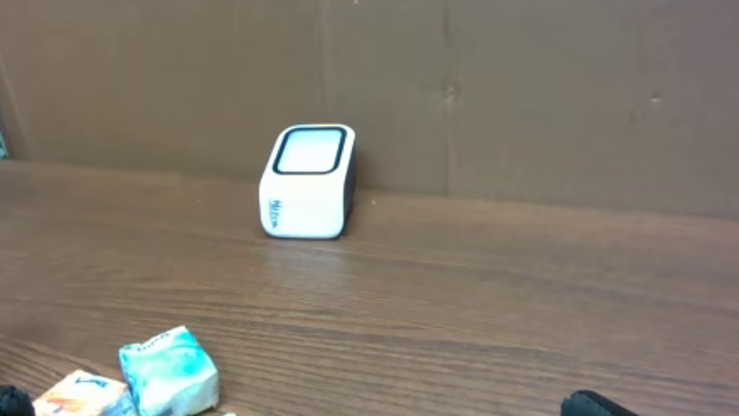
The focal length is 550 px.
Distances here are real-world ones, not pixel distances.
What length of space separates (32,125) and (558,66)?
0.86 m

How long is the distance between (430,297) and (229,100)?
0.41 metres

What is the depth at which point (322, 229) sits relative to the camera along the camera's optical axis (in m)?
0.56

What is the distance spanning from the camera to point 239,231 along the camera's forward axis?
59.5 centimetres

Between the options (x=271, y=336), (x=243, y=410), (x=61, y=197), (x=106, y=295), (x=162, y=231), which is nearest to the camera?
(x=243, y=410)

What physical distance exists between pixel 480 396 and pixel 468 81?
35.1cm

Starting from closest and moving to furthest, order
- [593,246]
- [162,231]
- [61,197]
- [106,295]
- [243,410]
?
[243,410]
[106,295]
[593,246]
[162,231]
[61,197]

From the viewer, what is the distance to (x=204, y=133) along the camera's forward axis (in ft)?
2.49

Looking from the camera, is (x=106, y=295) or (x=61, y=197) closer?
(x=106, y=295)

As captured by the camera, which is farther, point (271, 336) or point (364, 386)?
point (271, 336)

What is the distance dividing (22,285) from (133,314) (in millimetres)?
152

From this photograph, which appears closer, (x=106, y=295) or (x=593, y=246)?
(x=106, y=295)

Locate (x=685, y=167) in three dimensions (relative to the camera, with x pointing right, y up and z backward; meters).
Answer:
(0.297, 0.038, -0.557)

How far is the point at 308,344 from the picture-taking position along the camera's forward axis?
40.9 centimetres

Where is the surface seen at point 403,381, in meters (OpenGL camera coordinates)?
(0.021, -0.117, -0.371)

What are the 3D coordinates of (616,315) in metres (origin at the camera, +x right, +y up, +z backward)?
(0.182, -0.080, -0.430)

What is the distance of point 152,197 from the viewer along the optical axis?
0.70 metres

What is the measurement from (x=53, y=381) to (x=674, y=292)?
0.48 metres

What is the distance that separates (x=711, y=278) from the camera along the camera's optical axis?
0.47 metres

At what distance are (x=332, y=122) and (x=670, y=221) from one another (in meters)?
0.37

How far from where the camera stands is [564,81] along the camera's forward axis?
564mm

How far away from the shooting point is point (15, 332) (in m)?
0.43

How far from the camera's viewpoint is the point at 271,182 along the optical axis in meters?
0.56
